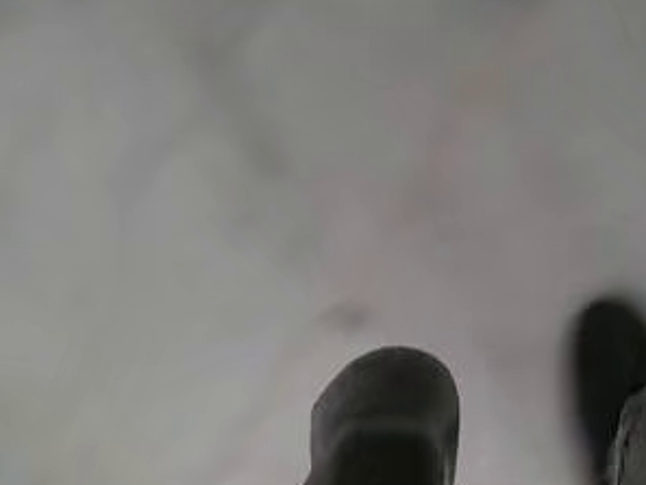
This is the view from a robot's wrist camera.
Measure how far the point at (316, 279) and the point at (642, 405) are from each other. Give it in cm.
56
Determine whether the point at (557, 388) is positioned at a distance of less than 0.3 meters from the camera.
No.
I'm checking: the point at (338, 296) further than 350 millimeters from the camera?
Yes.
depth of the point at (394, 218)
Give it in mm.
634
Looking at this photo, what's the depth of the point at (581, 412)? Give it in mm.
606
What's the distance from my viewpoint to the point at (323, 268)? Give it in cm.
65
